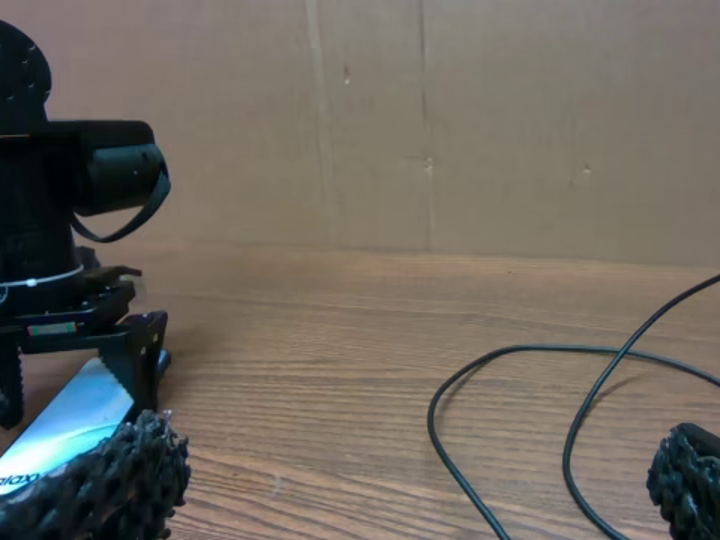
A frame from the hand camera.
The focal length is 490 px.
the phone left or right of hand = left
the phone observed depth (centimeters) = 38.3
